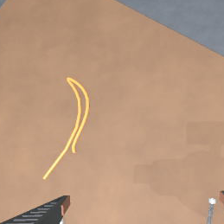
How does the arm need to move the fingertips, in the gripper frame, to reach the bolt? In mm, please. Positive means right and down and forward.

99, 77, 117

